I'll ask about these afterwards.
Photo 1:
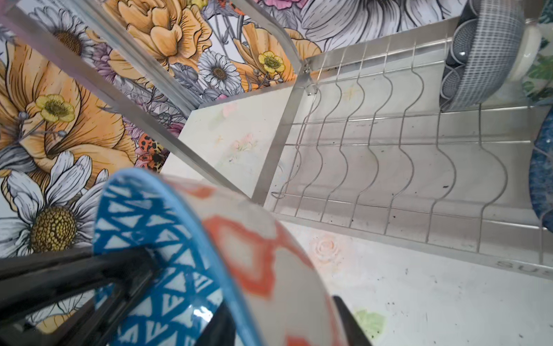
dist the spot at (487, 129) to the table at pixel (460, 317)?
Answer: The distance separating the spot at (487, 129) and the table at pixel (460, 317) is roughly 205 millimetres.
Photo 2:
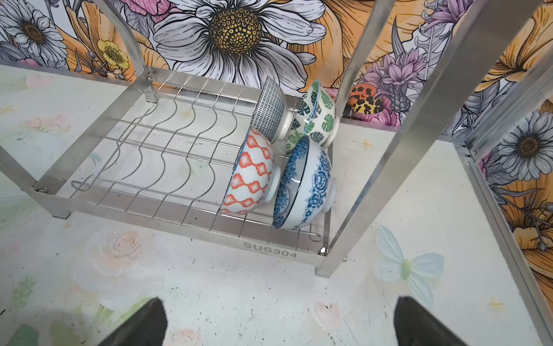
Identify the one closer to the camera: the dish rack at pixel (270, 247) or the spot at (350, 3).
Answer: Of the dish rack at pixel (270, 247) and the spot at (350, 3), the camera is closer to the dish rack at pixel (270, 247).
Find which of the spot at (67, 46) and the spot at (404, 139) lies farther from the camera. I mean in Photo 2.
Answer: Of the spot at (67, 46) and the spot at (404, 139), the one farther from the camera is the spot at (67, 46).
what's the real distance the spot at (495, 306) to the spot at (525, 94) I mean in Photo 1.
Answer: Straight-line distance, the spot at (495, 306) to the spot at (525, 94): 231 millimetres.
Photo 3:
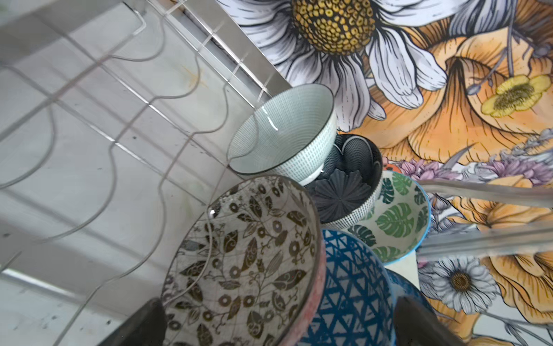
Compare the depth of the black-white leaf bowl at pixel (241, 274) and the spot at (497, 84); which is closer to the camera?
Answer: For the black-white leaf bowl at pixel (241, 274) versus the spot at (497, 84), closer to the camera is the black-white leaf bowl at pixel (241, 274).
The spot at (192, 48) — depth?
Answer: From the lens, the spot at (192, 48) is about 279 millimetres away.
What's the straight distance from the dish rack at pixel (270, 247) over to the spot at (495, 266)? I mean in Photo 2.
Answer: The estimated distance from the spot at (495, 266) to the dish rack at pixel (270, 247) is 356 millimetres.
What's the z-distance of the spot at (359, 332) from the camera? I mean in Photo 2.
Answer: Relative to the camera, the spot at (359, 332) sits at a depth of 285 millimetres.
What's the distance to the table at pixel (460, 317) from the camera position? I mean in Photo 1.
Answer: The camera is separated from the table at pixel (460, 317) by 217 millimetres.
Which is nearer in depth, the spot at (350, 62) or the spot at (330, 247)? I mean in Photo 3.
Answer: The spot at (350, 62) and the spot at (330, 247) differ in depth, and the closer of them is the spot at (330, 247).
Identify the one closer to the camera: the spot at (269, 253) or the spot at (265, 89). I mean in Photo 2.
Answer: Between the spot at (269, 253) and the spot at (265, 89), the one that comes first in depth is the spot at (269, 253).
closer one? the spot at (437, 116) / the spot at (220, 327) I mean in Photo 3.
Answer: Of the two, the spot at (437, 116) and the spot at (220, 327), the one nearest the camera is the spot at (220, 327).
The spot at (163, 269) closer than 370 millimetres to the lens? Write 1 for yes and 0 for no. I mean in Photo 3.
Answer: 1
